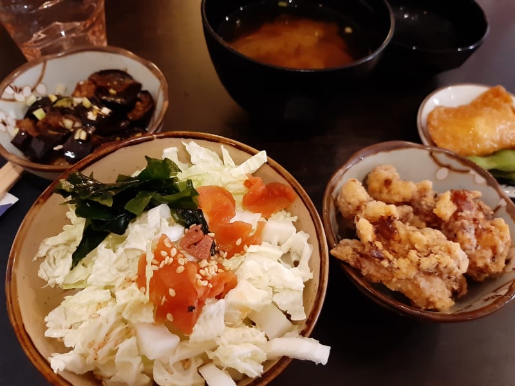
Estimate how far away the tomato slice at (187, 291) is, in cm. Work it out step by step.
Edges: (159, 237), (222, 297)
Real size ≈ 3.8 cm
Size in pixels = √((222 - 159)² + (297 - 237)²) = 87 px
Focal length ≈ 400 px
Depth = focal length · real size / size in pixels = 400 · 3.8 / 87 = 17.5 cm
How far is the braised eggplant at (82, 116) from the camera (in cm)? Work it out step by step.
Edges: (16, 147), (148, 91)
Real size ≈ 9.1 cm
Size in pixels = √((148 - 16)² + (147 - 91)²) = 143 px
Depth = focal length · real size / size in pixels = 400 · 9.1 / 143 = 25.5 cm
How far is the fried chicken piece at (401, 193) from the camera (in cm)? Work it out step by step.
Edges: (364, 181), (439, 220)
Real size ≈ 4.9 cm
Size in pixels = √((439 - 364)² + (220 - 181)²) = 85 px
Depth = focal length · real size / size in pixels = 400 · 4.9 / 85 = 23.1 cm
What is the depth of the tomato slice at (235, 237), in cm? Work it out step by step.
Edges: (213, 237), (264, 227)
Real size ≈ 2.6 cm
Size in pixels = √((264 - 213)² + (237 - 227)²) = 52 px
Depth = focal length · real size / size in pixels = 400 · 2.6 / 52 = 20.0 cm
